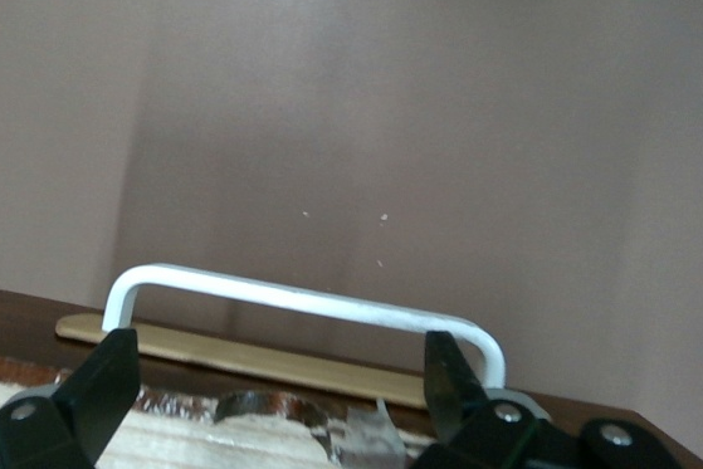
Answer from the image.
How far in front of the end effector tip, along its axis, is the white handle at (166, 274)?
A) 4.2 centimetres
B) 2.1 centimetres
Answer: A)
